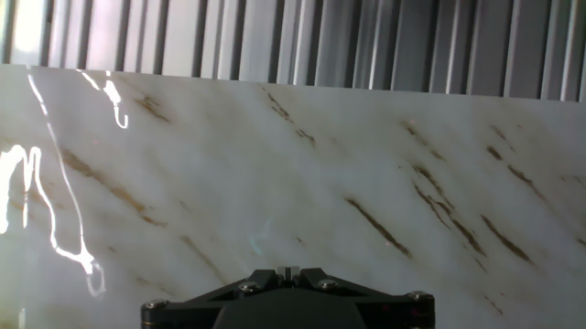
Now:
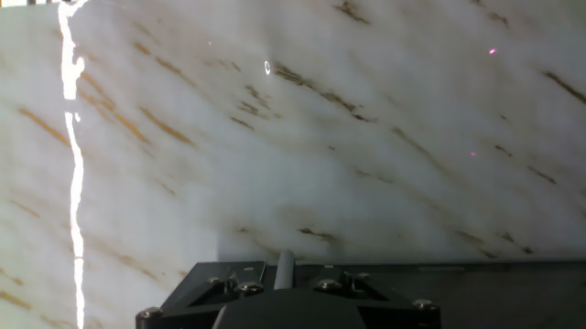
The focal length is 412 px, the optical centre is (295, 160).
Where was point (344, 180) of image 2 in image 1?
[122, 285]
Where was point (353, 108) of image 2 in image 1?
[142, 208]
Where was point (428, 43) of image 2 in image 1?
[230, 152]
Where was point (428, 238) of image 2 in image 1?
out of view
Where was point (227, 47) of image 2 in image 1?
[16, 125]
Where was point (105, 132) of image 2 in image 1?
out of view
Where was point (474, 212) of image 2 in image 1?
out of view
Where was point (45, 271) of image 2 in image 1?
out of view
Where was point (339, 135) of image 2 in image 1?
[123, 236]
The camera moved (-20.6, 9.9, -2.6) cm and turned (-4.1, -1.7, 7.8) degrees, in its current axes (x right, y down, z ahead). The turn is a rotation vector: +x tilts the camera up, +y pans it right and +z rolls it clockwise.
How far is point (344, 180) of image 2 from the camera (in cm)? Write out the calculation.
In image 1: (122, 285)
Lens distortion: small
Corrected for the turn = (122, 285) rotated by (4.1, 1.7, -7.8) degrees = (155, 273)
Shift in x = 155 − 344 = -189 px
Pixels from centre = 155 − 295 = -140 px
Depth = (focal length × move right − pixels from centre × move ahead) / shift = (412 × (-20.6) − (-140) × (-2.6)) / (-189) = (-8487.2 − 364) / (-189) = -8851.2 / (-189) = 46.8 cm
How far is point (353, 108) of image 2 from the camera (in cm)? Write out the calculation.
In image 1: (142, 208)
Lens distortion: small
Corrected for the turn = (142, 208) rotated by (4.1, 1.7, -7.8) degrees = (163, 197)
Shift in x = 163 − 353 = -190 px
Pixels from centre = 163 − 295 = -132 px
Depth = (focal length × move right − pixels from centre × move ahead) / shift = (412 × (-20.6) − (-132) × (-2.6)) / (-190) = (-8487.2 − 343.2) / (-190) = -8830.4 / (-190) = 46.5 cm
